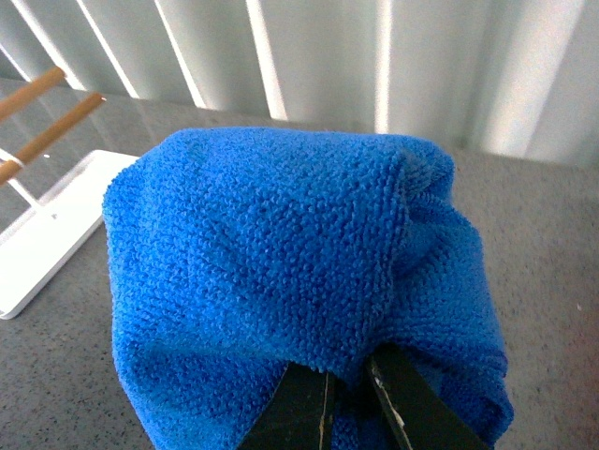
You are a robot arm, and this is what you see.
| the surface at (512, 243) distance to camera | 34.8 centimetres |
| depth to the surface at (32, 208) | 47.7 centimetres |
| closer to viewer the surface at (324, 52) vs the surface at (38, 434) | The surface at (38, 434) |
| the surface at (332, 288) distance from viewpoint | 7.4 centimetres |
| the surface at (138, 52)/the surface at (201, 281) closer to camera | The surface at (201, 281) |
